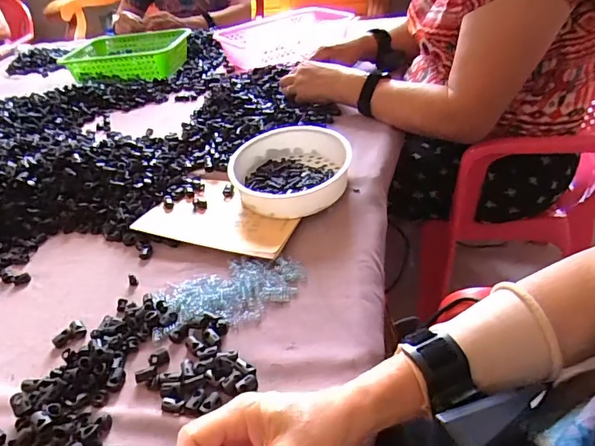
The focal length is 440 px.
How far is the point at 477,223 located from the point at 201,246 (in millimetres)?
525

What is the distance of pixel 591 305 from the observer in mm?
329

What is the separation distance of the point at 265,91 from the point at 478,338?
2.237 feet

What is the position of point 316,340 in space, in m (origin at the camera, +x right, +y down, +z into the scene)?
(0.017, 0.111, 0.424)

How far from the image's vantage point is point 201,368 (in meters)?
0.405

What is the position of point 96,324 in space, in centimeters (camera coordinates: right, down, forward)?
(-22.3, 11.3, 48.3)

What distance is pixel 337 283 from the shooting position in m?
0.482

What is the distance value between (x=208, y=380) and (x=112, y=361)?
0.102 metres

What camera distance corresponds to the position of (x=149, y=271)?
0.534m

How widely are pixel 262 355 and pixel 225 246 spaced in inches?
6.34

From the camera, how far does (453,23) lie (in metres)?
0.689

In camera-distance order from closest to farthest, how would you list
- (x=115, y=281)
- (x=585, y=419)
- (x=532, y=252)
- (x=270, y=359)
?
(x=585, y=419), (x=270, y=359), (x=115, y=281), (x=532, y=252)

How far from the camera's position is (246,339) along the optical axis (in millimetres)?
435

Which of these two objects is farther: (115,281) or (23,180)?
(23,180)

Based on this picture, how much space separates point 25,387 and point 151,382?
0.122 metres

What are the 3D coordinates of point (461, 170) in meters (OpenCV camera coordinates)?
(0.272, -0.087, 0.755)

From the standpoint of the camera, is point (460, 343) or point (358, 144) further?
point (358, 144)

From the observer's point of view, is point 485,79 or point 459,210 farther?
point 459,210

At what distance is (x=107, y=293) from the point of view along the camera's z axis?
51.1 centimetres

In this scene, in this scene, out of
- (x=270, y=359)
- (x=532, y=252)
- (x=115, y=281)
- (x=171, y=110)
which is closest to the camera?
(x=270, y=359)

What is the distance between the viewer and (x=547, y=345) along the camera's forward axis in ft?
1.078

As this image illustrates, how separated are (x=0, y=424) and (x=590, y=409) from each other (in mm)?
464

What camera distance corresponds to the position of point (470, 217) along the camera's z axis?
810mm
